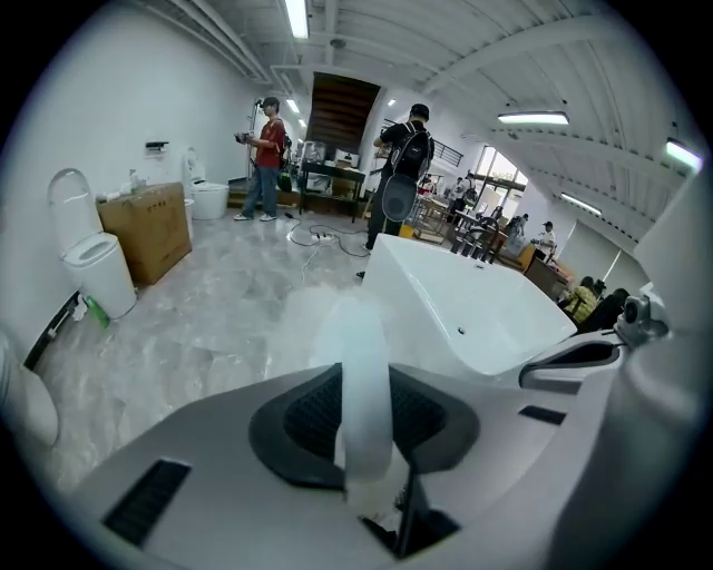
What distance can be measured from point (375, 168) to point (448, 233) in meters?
2.075

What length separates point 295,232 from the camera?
192.4 cm

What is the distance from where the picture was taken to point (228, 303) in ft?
2.892

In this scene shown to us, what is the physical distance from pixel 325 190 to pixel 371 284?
2.599m

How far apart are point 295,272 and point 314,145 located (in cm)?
337.7

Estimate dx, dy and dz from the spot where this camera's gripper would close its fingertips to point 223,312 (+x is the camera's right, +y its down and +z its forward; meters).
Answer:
(-0.788, 0.112, 0.710)

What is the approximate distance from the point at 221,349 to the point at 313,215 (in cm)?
246.3

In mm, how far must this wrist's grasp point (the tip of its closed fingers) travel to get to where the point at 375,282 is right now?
679

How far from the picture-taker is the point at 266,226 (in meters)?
1.903

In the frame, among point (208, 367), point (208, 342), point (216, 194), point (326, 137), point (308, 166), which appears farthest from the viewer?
point (326, 137)

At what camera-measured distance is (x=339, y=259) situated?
1.617m

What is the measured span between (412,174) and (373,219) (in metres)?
0.591

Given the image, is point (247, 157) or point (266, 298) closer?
point (266, 298)

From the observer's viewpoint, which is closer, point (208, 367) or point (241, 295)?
point (208, 367)

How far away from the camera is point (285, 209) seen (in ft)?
8.619

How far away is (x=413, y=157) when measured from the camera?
1254mm

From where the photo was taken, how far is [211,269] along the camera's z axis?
105.1cm

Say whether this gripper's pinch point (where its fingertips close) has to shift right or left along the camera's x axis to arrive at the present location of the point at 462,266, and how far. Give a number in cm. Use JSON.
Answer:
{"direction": "right", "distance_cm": 61.1}

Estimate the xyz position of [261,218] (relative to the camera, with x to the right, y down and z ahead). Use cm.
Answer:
(-132.2, -89.4, 203.8)

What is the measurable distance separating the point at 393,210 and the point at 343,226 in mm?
1149

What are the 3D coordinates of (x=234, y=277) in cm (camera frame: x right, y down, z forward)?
(-89.4, -4.5, 106.2)

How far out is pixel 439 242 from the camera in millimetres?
3159

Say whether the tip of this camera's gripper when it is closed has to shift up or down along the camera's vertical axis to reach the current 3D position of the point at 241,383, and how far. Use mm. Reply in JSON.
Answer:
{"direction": "down", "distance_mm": 373}

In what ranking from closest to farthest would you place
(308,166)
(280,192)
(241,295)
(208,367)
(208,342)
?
(208,367)
(208,342)
(241,295)
(308,166)
(280,192)

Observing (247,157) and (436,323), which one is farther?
(247,157)

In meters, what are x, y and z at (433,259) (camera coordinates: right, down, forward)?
(0.403, -0.127, 0.844)

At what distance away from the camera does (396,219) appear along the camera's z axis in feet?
5.016
